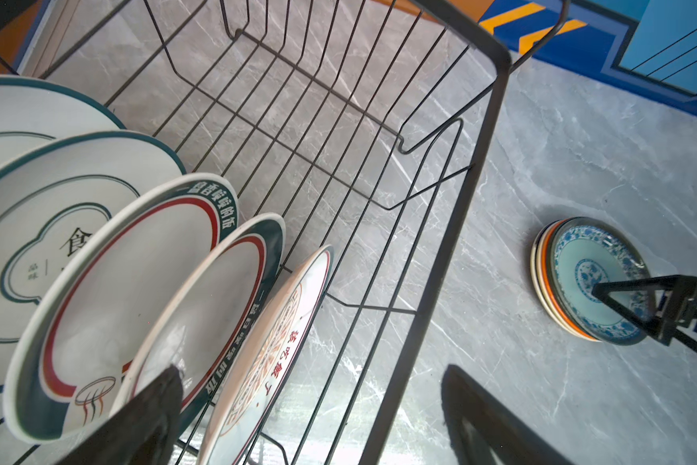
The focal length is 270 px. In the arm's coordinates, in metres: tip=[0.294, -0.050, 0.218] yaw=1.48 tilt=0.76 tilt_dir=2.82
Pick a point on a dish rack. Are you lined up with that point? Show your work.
Dish rack: at (384, 166)
Where the gripper would land if lowered straight down: (270, 334)
Offset right in the picture ≈ 0.143 m
Offset up in the picture ≈ 0.194 m
Picture right, in the arm's axes = (cos(yaw), sin(yaw)) = (cos(1.48), sin(1.48)) = (0.091, 0.996)
Picture up, in the arm's axes = (-sin(yaw), cos(yaw)) = (-0.996, 0.091)
Move = offset right × picture right + offset up × picture up = 0.143 × (0.091, 0.996) + 0.194 × (-0.996, 0.091) = (-0.180, 0.160) m
Goal = tip + move = (0.294, -0.050) + (-0.180, 0.160) = (0.114, 0.110) m
Distance to move = √((-0.180)² + 0.160²) = 0.241 m
Lined up (within 0.02 m)? 0.241 ≥ 0.02, so no
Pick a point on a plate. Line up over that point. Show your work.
Plate: at (23, 219)
Where the gripper would land if lowered straight down: (270, 334)
Offset right in the picture ≈ -0.146 m
Offset up in the picture ≈ 0.069 m
Picture right, in the arm's axes = (cos(yaw), sin(yaw)) = (cos(1.48), sin(1.48)) = (0.091, 0.996)
Picture up, in the arm's axes = (-sin(yaw), cos(yaw)) = (-0.996, 0.091)
Move = offset right × picture right + offset up × picture up = -0.146 × (0.091, 0.996) + 0.069 × (-0.996, 0.091) = (-0.082, -0.139) m
Goal = tip + move = (0.294, -0.050) + (-0.082, -0.139) = (0.212, -0.189) m
Distance to move = √((-0.082)² + (-0.139)²) = 0.161 m
Lined up already (within 0.02 m)? 0.161 ≥ 0.02, so no
